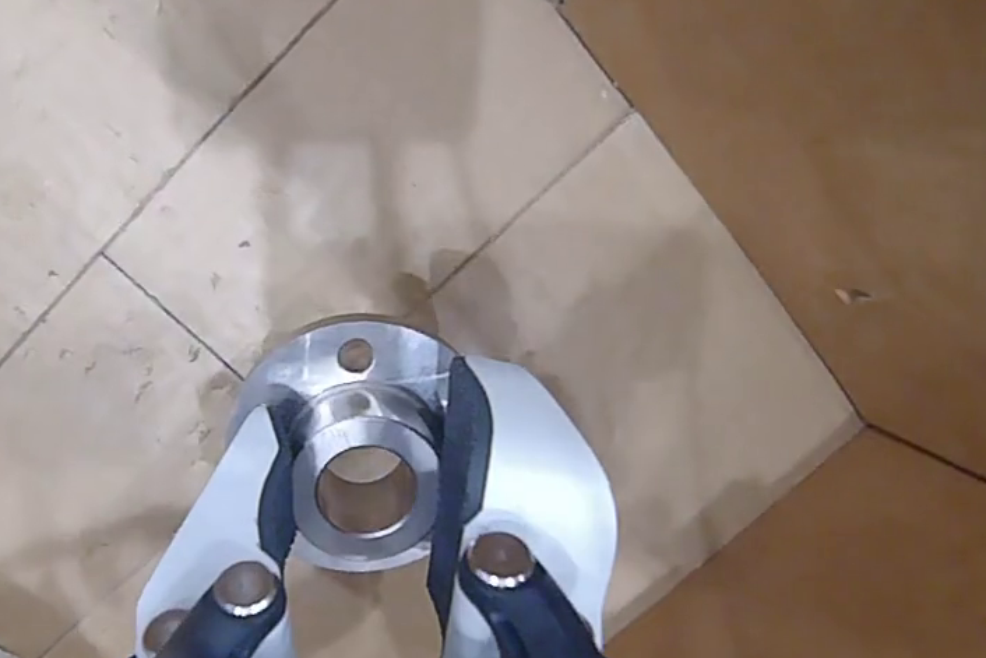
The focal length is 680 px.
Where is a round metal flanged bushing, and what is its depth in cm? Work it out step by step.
Pixel: (359, 393)
Edge pixels: (322, 567), (352, 317)
Apparent span = sqrt((352 - 322)**2 + (567 - 317)**2) = 252 px
Actual span ~ 5.0 cm
Depth = focal length * actual span / apparent span = 680 * 5.0 / 252 = 13.5 cm
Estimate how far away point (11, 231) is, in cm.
15.7
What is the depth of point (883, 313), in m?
0.135
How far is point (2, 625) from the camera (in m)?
0.187
